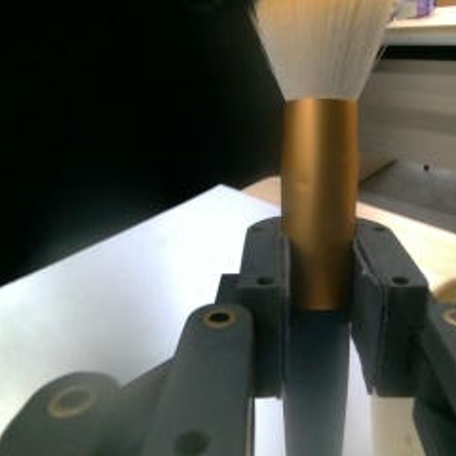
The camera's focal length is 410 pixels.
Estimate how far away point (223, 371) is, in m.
0.06
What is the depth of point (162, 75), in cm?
128.7
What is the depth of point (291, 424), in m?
0.09
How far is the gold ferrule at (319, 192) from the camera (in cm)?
8.4
